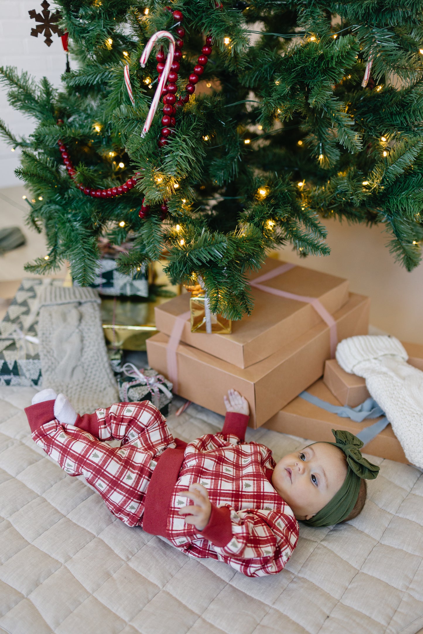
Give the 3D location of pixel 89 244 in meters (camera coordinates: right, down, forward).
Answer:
(-0.29, -0.17, 1.07)

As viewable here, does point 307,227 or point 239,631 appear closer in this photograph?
point 239,631

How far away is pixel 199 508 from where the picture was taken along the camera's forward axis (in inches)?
30.5

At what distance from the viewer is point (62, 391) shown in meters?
1.28

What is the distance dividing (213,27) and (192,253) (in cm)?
43

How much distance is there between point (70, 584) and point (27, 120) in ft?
5.95

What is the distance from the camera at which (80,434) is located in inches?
39.7

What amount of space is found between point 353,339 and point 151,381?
58 cm

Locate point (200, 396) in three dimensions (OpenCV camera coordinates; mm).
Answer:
(-32, 220, 1247)

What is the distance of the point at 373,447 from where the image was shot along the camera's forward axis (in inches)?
44.4

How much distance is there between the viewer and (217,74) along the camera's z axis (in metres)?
1.11

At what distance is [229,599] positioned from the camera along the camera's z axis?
814 mm

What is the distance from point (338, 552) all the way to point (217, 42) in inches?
41.3

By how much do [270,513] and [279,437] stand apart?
34 centimetres

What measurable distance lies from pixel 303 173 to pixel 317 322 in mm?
430

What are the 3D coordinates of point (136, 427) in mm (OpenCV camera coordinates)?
(-177, 264, 1064)

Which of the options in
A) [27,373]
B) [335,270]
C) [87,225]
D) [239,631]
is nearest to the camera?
[239,631]

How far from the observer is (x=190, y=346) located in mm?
1238

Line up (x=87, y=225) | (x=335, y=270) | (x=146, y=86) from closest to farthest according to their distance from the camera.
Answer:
(x=146, y=86) < (x=87, y=225) < (x=335, y=270)

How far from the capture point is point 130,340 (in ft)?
4.64

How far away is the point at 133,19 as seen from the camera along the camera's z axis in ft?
2.99

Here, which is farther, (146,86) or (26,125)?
(26,125)
